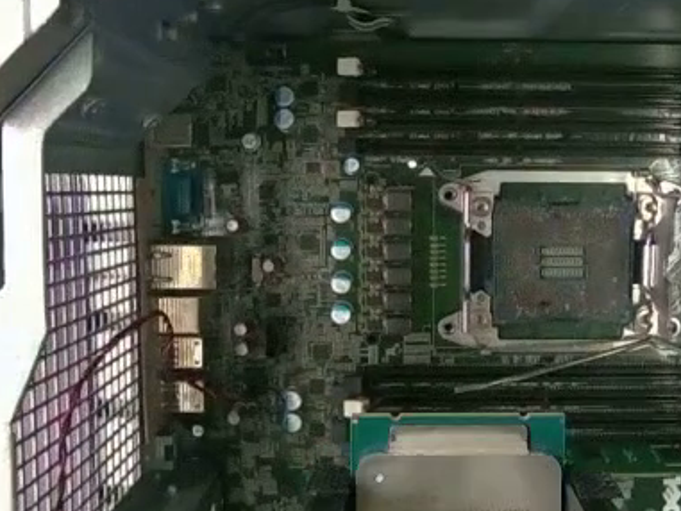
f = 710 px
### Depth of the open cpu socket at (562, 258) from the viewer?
290 mm

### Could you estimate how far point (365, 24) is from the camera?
268 mm

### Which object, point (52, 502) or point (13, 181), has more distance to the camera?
point (52, 502)

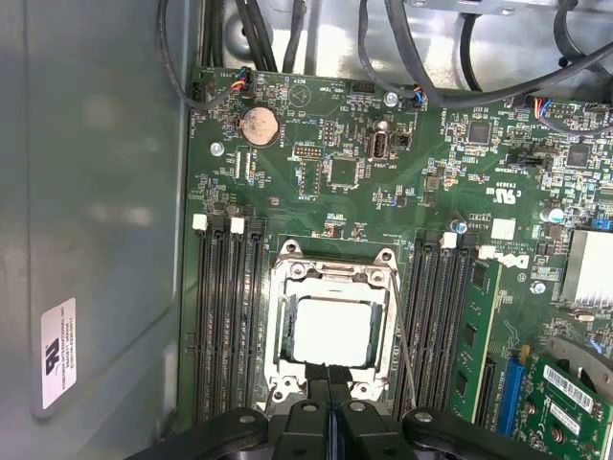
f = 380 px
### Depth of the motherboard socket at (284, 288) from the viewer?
223 mm

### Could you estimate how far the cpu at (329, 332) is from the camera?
223 mm

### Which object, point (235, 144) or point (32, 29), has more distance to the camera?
point (235, 144)

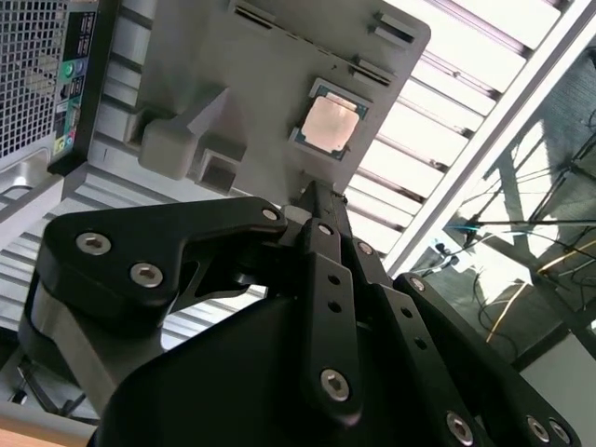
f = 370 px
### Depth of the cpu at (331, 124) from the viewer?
330 mm

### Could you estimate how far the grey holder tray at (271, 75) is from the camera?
326 mm

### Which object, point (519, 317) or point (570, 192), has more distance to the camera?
point (519, 317)

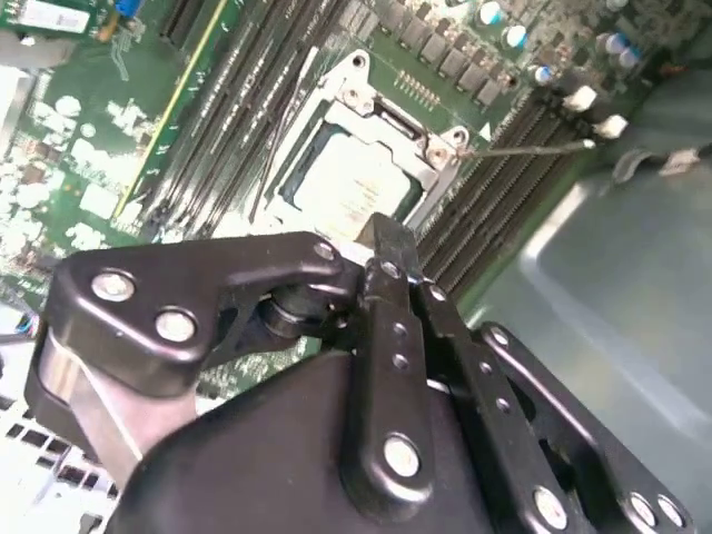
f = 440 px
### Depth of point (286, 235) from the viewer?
114 mm

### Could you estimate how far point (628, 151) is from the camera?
199 mm

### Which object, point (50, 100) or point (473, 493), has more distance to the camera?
point (50, 100)

